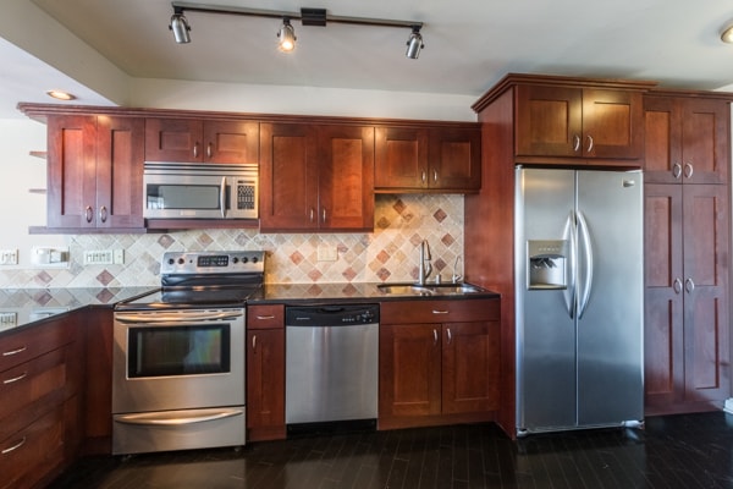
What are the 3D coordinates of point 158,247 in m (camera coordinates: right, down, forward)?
(-1.63, 0.02, 2.73)

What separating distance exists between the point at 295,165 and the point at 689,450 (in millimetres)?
3187

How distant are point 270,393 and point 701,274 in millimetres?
3227

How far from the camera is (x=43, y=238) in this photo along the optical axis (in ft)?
8.66

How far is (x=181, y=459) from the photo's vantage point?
2.12 m

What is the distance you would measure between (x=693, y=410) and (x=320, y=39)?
376cm

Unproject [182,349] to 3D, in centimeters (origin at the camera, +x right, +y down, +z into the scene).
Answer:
(-114, 65, 216)

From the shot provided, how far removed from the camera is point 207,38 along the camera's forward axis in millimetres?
2150

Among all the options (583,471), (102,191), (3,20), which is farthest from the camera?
(102,191)

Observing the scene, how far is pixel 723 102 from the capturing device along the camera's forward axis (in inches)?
104

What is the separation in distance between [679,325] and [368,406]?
2368 millimetres

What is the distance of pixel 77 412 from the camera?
204 centimetres

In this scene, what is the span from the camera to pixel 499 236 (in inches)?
97.0

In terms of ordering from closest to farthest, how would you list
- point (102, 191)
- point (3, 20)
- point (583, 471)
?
1. point (3, 20)
2. point (583, 471)
3. point (102, 191)

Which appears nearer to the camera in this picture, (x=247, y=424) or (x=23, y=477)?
(x=23, y=477)

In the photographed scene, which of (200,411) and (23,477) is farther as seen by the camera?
(200,411)

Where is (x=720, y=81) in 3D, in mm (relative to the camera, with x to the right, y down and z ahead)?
(2795, -1289, 2762)

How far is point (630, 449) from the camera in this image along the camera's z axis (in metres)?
2.21

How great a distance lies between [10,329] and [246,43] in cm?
197

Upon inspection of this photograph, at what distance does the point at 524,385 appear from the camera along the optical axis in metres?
2.28

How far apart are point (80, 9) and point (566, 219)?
307 centimetres

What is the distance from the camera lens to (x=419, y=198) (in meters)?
3.03

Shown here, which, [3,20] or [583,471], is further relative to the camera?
[583,471]
